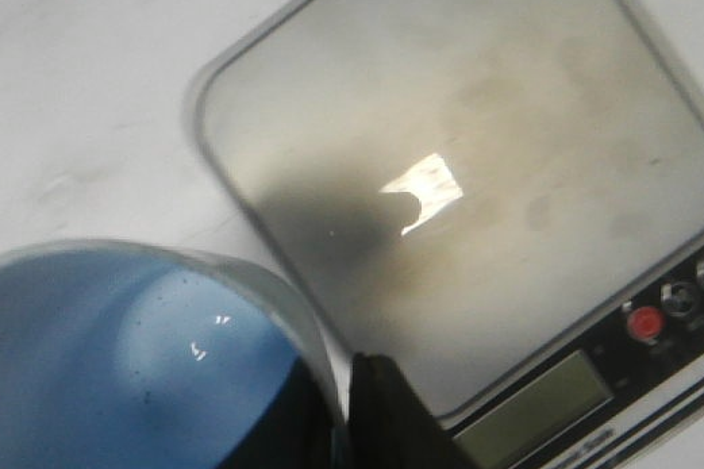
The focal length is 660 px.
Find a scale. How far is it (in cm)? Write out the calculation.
Location: (476, 156)
Endpoints: (327, 326), (686, 72)
Apparent size = sqrt((686 - 327)^2 + (326 - 72)^2) = 440 px
Physical size ≈ 13.8 cm
Depth = focal length * physical size / apparent size = 660 * 13.8 / 440 = 20.7 cm
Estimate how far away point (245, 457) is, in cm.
8.3
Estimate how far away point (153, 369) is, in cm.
18.3
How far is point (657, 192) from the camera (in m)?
0.210
